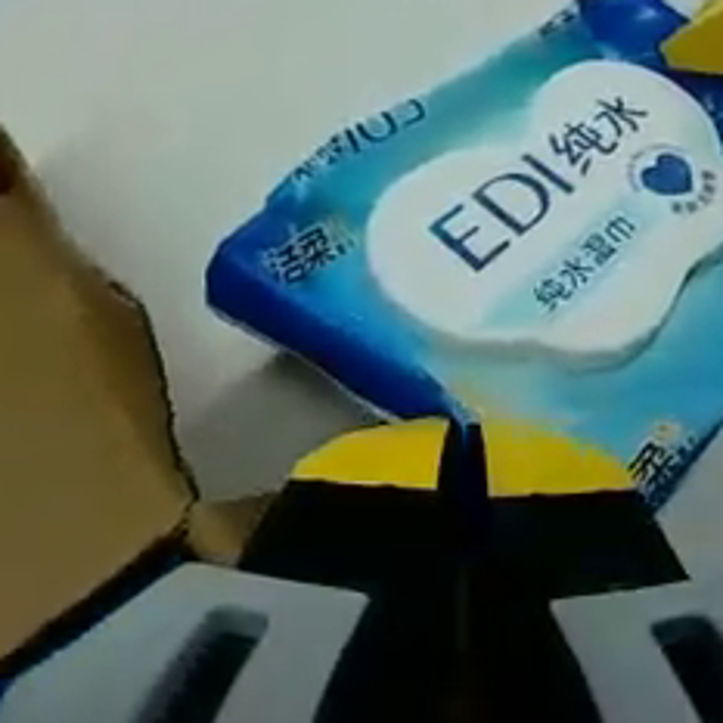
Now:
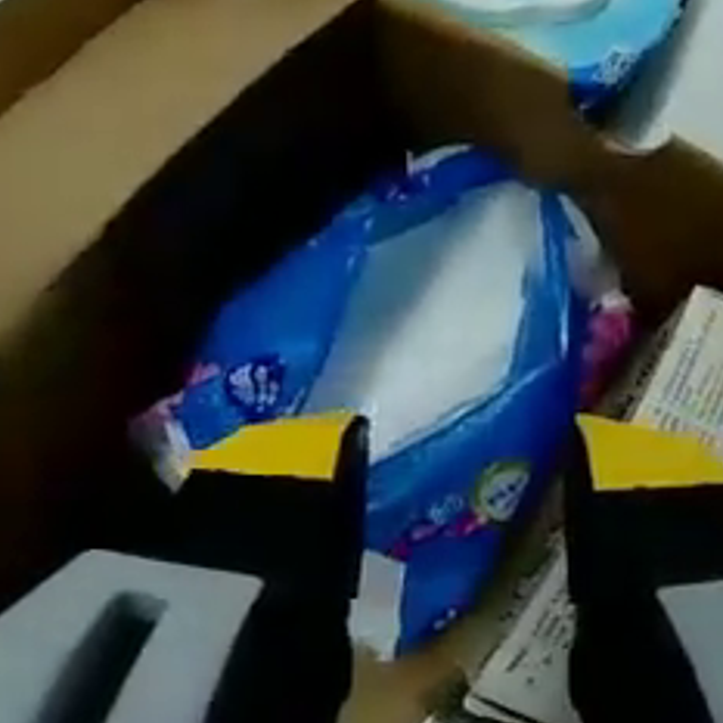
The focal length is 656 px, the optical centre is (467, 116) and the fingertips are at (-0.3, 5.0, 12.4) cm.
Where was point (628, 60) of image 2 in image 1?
[678, 449]
